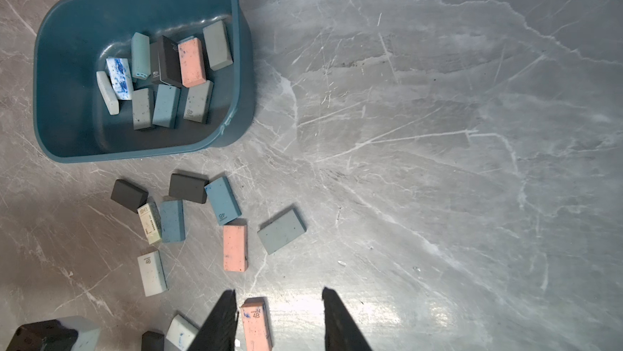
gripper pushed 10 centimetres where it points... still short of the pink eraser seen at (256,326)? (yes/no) no
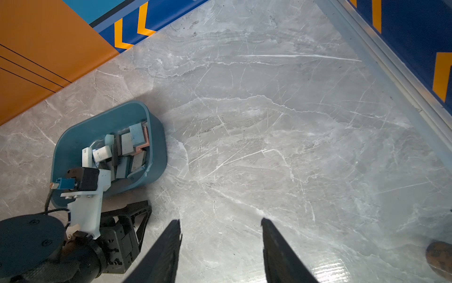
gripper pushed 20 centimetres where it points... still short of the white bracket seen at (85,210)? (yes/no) no
